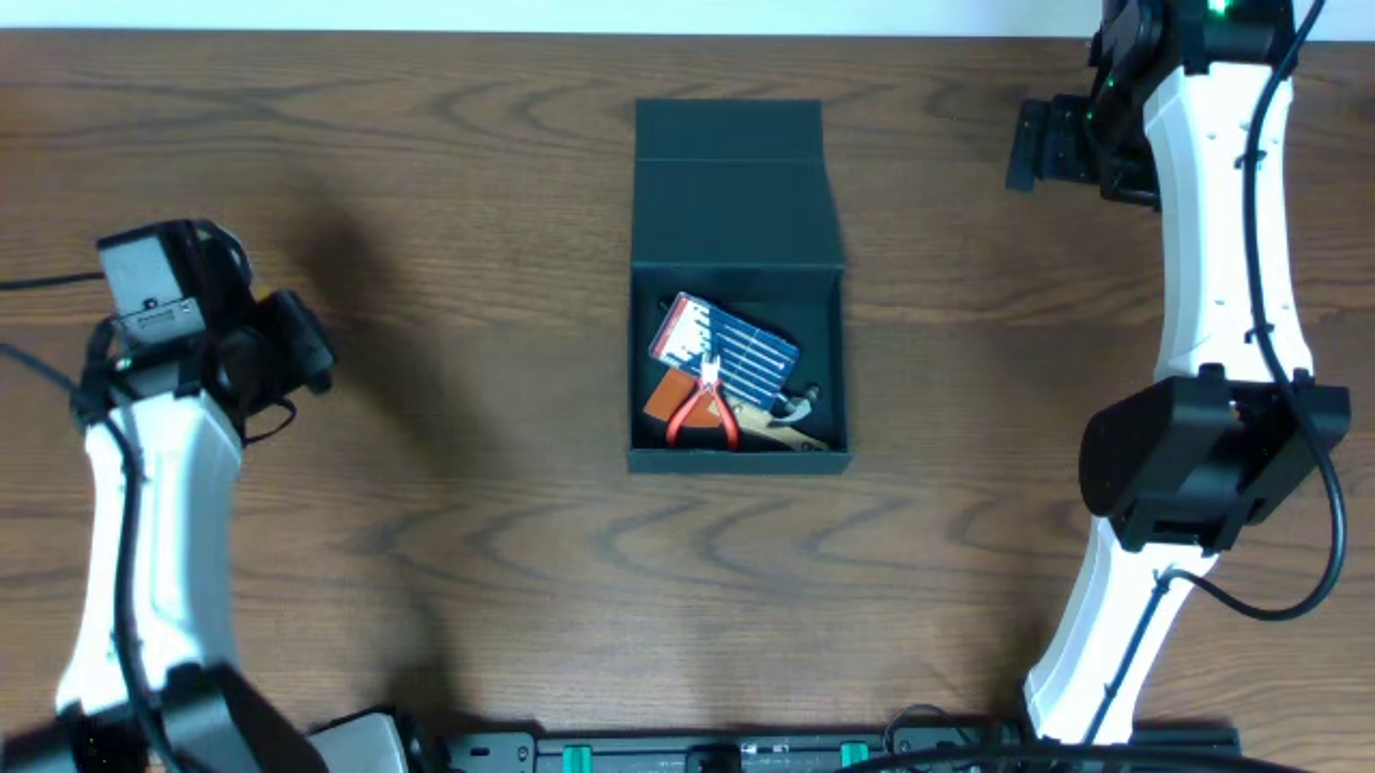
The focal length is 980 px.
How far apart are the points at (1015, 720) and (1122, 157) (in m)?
0.412
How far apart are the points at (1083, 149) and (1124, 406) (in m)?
0.248
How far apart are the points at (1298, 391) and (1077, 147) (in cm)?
29.0
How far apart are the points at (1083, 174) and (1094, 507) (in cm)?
27.2
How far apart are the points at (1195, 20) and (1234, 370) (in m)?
0.198
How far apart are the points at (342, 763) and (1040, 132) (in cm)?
65.8
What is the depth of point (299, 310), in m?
0.716
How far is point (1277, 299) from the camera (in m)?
0.506
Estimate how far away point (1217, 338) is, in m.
0.500
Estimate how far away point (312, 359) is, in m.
0.723
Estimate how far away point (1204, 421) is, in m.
0.490
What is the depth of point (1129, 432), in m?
0.538
